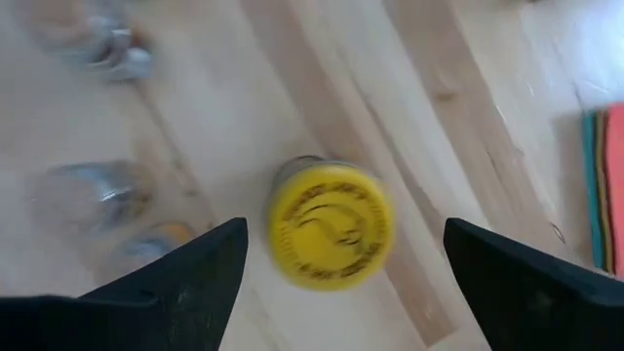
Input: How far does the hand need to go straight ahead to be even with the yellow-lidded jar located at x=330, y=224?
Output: 0.006 m.
